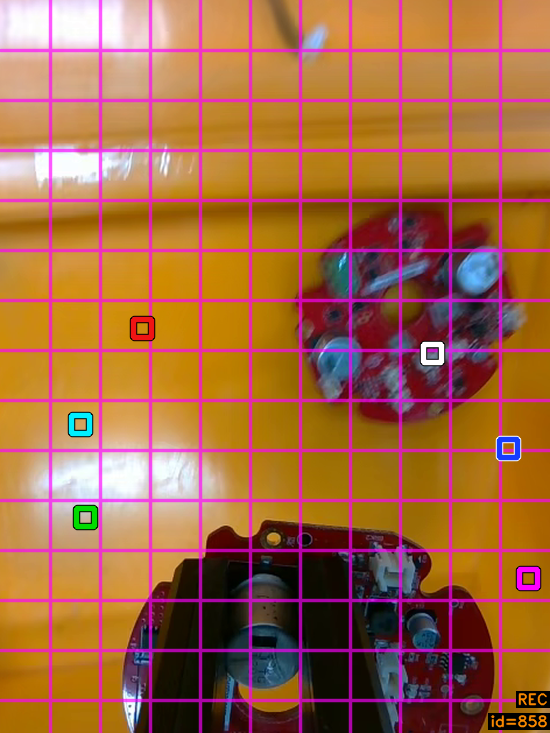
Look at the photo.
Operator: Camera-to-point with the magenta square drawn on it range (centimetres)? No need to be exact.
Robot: 24
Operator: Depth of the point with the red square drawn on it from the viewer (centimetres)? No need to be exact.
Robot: 19
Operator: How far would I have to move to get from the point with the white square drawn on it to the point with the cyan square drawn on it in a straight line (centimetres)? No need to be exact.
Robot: 16
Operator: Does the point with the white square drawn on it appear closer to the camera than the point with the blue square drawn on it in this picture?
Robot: yes
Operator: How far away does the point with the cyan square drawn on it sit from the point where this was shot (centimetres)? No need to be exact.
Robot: 21
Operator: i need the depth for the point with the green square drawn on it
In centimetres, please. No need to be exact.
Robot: 23
